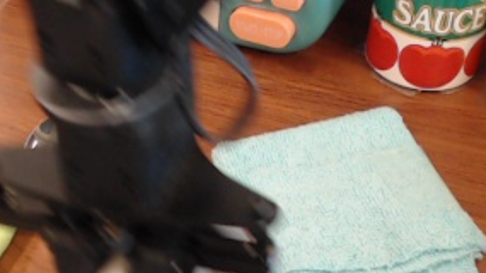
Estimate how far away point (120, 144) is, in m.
0.30
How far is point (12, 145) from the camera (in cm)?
33.9
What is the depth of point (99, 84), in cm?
28.0
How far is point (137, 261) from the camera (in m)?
0.33
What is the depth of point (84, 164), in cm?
30.8
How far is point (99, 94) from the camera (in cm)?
28.3
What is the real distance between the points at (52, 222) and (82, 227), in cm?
1.0
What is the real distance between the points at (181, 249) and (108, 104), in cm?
6.3
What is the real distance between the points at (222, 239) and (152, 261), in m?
0.02
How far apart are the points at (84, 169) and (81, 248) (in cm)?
3.4
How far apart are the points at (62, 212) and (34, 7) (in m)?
0.08
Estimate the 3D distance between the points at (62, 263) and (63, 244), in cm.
1.0
